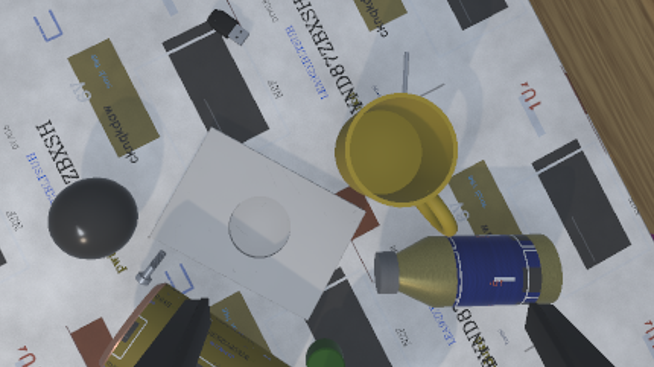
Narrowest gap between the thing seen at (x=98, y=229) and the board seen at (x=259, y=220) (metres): 0.013
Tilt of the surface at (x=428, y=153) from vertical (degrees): 1
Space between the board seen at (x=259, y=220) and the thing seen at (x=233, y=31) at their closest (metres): 0.067
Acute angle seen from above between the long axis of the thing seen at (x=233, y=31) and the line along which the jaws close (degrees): 35
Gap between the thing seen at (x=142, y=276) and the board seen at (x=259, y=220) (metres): 0.006
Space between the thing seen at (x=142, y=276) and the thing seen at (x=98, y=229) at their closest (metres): 0.023
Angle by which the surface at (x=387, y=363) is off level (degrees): 0
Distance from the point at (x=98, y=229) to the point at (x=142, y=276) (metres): 0.062
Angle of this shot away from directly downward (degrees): 5
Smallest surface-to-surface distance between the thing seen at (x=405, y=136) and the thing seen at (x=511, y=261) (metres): 0.006
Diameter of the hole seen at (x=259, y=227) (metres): 0.047
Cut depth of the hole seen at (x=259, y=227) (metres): 0.006
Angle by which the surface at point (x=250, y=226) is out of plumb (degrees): 90
